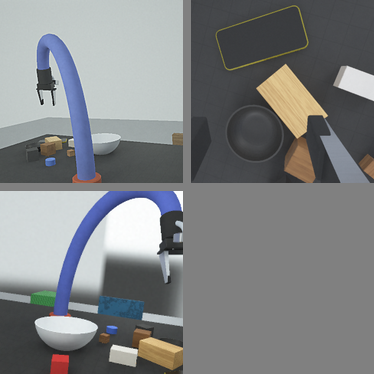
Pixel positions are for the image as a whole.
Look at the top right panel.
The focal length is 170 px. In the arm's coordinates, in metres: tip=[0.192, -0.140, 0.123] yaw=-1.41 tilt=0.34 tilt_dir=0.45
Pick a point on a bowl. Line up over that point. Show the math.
Bowl: at (254, 133)
Where the gripper would land: (279, 91)
Error right in the picture ≈ -0.051 m
Error up in the picture ≈ -0.084 m
Picture right, in the arm's axes = (cos(yaw), sin(yaw)) = (cos(-1.41), sin(-1.41)) = (0.160, -0.987)
Picture up, in the arm's axes = (-sin(yaw), cos(yaw)) = (0.987, 0.160)
Move = error right * picture right + error up * picture up = -0.051 * (0.160, -0.987) + (-0.084) * (0.987, 0.160) = (-0.091, 0.037) m
Goal = tip + move = (0.192, -0.140) + (-0.091, 0.037) = (0.101, -0.103) m
Length of the move = sqrt((-0.091)^2 + 0.037^2) = 0.098 m
Lined up before the move (within 0.02 m)? 0.098 >= 0.02, so no
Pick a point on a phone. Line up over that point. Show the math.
Phone: at (262, 38)
Where the gripper would land: (279, 91)
Error right in the picture ≈ -0.031 m
Error up in the picture ≈ 0.091 m
Picture right, in the arm's axes = (cos(yaw), sin(yaw)) = (cos(-1.41), sin(-1.41)) = (0.160, -0.987)
Picture up, in the arm's axes = (-sin(yaw), cos(yaw)) = (0.987, 0.160)
Move = error right * picture right + error up * picture up = -0.031 * (0.160, -0.987) + 0.091 * (0.987, 0.160) = (0.085, 0.045) m
Goal = tip + move = (0.192, -0.140) + (0.085, 0.045) = (0.277, -0.095) m
Length of the move = sqrt(0.085^2 + 0.045^2) = 0.096 m
Lined up before the move (within 0.02 m)? 0.096 >= 0.02, so no
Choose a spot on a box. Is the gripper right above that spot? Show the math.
Box: at (361, 83)
Where the gripper would land: (279, 91)
Error right in the picture ≈ 0.126 m
Error up in the picture ≈ 0.011 m
Picture right, in the arm's axes = (cos(yaw), sin(yaw)) = (cos(-1.41), sin(-1.41)) = (0.160, -0.987)
Picture up, in the arm's axes = (-sin(yaw), cos(yaw)) = (0.987, 0.160)
Move = error right * picture right + error up * picture up = 0.126 * (0.160, -0.987) + 0.011 * (0.987, 0.160) = (0.031, -0.123) m
Goal = tip + move = (0.192, -0.140) + (0.031, -0.123) = (0.223, -0.263) m
Length of the move = sqrt(0.031^2 + (-0.123)^2) = 0.127 m
Lined up (within 0.02 m)? 0.127 >= 0.02, so no
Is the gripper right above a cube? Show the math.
Cube: at (371, 166)
Where the gripper would land: (279, 91)
Error right in the picture ≈ 0.149 m
Error up in the picture ≈ -0.129 m
Picture right, in the arm's axes = (cos(yaw), sin(yaw)) = (cos(-1.41), sin(-1.41)) = (0.160, -0.987)
Picture up, in the arm's axes = (-sin(yaw), cos(yaw)) = (0.987, 0.160)
Move = error right * picture right + error up * picture up = 0.149 * (0.160, -0.987) + (-0.129) * (0.987, 0.160) = (-0.103, -0.168) m
Goal = tip + move = (0.192, -0.140) + (-0.103, -0.168) = (0.089, -0.308) m
Length of the move = sqrt((-0.103)^2 + (-0.168)^2) = 0.197 m
Lined up (within 0.02 m)? 0.197 >= 0.02, so no
